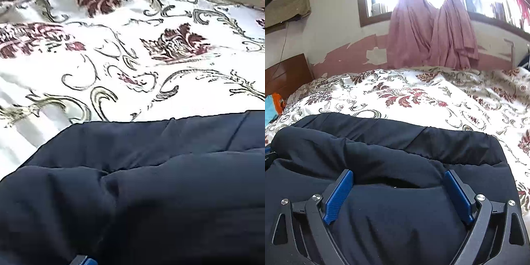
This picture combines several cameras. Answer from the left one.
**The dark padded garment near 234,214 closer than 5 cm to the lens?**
No

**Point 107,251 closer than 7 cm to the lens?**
No

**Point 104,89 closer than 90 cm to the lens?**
Yes

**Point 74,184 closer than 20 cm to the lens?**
Yes

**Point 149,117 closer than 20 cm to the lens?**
No

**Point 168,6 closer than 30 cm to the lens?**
No

